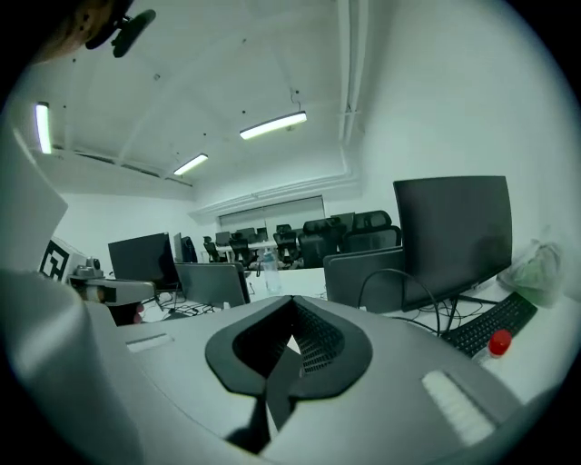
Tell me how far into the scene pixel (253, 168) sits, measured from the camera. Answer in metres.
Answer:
Looks like 3.644 m.
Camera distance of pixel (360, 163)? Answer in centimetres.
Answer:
286.8 cm.
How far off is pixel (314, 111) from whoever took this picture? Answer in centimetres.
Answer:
Around 223.5 cm.
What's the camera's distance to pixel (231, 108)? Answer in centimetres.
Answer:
I'd say 194.4 cm.
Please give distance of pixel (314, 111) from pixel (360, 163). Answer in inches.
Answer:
It comes to 62.3 in.
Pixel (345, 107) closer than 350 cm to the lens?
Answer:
yes
